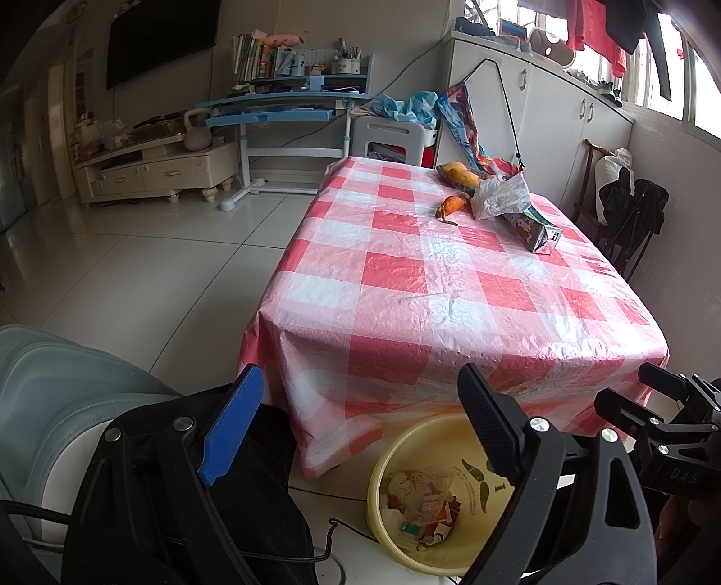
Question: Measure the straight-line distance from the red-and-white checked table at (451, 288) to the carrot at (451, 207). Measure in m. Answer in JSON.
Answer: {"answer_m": 0.169}

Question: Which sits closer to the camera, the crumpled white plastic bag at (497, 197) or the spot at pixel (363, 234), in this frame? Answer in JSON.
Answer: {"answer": "spot at pixel (363, 234)"}

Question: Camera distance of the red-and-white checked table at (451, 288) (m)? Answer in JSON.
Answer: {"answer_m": 0.235}

